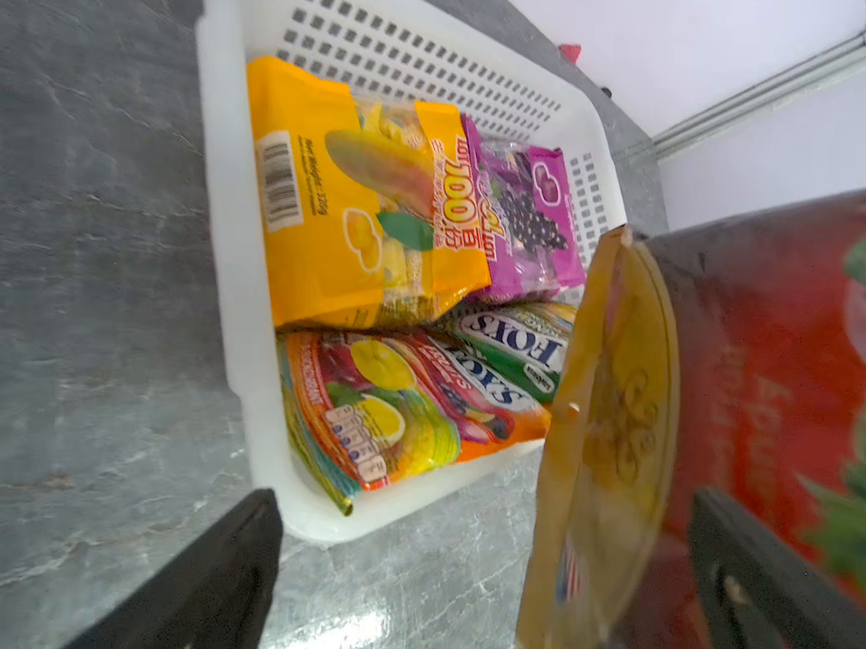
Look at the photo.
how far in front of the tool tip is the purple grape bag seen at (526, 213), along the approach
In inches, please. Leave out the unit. 11.5
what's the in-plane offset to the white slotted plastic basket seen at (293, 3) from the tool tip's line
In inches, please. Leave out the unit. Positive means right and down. -4.0, -4.2
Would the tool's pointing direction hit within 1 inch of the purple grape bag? No
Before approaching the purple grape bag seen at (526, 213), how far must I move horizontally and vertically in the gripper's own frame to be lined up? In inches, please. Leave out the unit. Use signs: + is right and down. 1.7, 1.5
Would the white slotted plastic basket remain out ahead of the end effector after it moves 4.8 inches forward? Yes
